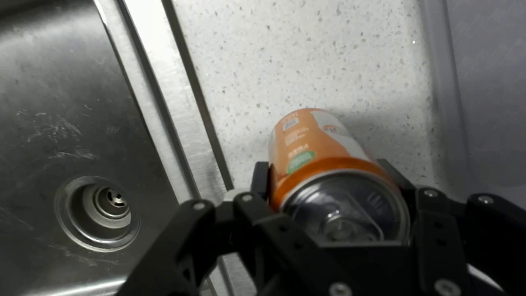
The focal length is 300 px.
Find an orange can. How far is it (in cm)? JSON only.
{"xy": [335, 190], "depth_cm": 12.2}
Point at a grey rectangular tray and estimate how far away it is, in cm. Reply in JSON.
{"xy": [475, 28], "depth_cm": 20.0}
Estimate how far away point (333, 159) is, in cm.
12.4
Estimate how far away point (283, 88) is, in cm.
21.8
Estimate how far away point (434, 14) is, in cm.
19.6
